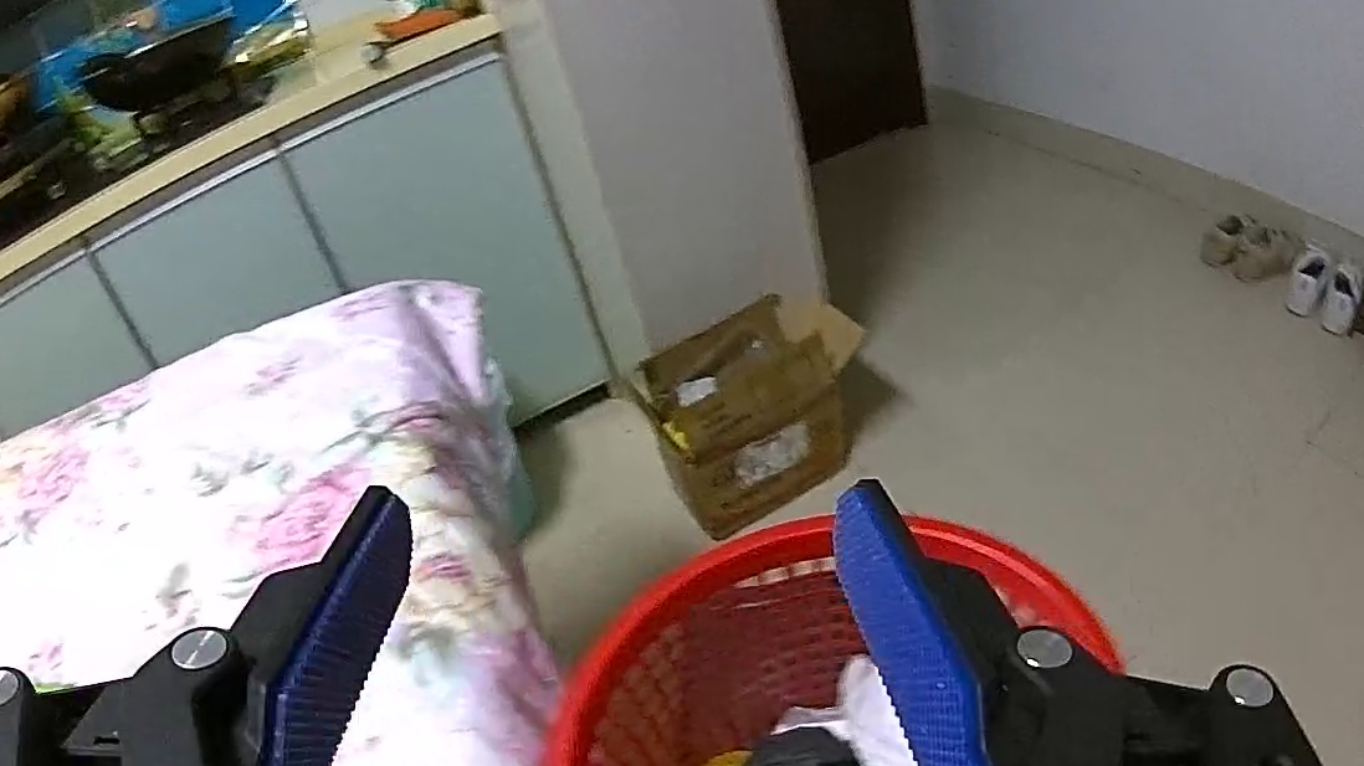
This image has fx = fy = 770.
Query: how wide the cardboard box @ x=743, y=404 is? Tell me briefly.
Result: In reality, the cardboard box @ x=743, y=404 is 12.1 inches wide.
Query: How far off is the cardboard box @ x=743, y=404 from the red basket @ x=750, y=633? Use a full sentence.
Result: Between the red basket @ x=750, y=633 and the cardboard box @ x=743, y=404, the distance is 29.7 inches.
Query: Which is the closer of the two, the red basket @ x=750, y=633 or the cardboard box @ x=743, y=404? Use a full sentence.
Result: Between the red basket @ x=750, y=633 and the cardboard box @ x=743, y=404, the one closer to the camera is the red basket.
